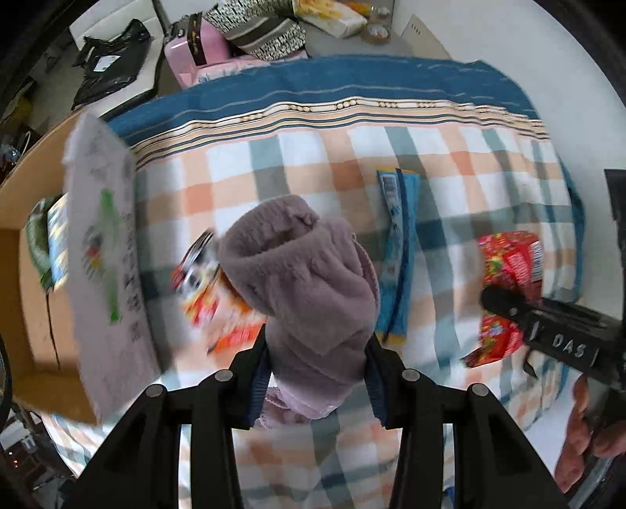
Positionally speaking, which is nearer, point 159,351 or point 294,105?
point 159,351

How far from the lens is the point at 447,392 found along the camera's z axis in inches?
2.65

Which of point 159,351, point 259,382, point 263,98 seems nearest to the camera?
point 259,382

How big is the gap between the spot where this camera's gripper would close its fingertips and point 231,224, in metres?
0.12

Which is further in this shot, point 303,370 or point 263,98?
point 263,98

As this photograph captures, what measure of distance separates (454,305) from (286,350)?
0.19m

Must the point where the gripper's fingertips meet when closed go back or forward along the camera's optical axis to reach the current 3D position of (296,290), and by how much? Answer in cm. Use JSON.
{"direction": "back", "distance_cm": 4.4}

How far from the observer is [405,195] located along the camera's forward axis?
20.5cm

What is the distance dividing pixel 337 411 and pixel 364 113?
30.3cm

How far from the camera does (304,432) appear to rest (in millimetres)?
193

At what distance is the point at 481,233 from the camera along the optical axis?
21.3 centimetres

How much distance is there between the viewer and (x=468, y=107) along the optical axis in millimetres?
216

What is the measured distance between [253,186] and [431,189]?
173 mm

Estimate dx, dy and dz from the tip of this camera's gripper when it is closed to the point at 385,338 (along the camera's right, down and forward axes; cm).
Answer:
(6.2, 2.9, 7.0)

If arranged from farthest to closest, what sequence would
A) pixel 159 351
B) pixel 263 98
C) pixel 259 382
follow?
pixel 263 98
pixel 159 351
pixel 259 382

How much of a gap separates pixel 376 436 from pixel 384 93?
0.38 meters

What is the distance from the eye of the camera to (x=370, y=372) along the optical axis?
9.3 centimetres

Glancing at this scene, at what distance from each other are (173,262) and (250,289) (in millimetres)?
149

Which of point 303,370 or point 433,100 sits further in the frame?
point 433,100

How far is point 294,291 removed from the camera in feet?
0.28

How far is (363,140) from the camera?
0.21 metres

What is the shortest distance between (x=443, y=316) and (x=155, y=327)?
281 millimetres

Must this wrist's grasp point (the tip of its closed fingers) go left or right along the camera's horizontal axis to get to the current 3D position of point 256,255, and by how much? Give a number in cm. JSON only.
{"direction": "left", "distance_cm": 2.1}

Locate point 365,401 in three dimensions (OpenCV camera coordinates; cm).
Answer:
(4.9, 13.1, 20.3)

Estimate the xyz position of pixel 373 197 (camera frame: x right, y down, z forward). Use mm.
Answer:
(54, -64, 212)

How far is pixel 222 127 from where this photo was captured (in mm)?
201

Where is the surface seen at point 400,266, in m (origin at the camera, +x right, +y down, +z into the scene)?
(0.075, 0.000, 0.201)
